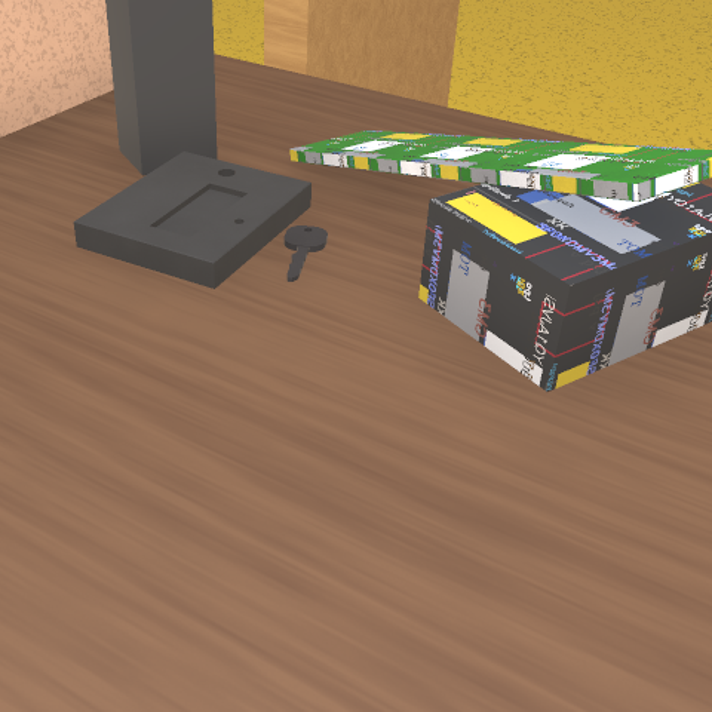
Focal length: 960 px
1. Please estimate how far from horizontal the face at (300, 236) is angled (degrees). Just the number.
1
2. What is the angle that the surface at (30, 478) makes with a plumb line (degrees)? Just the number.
90
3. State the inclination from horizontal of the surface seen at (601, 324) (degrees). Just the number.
90
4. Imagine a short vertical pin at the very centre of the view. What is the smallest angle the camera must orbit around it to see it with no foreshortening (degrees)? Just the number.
35
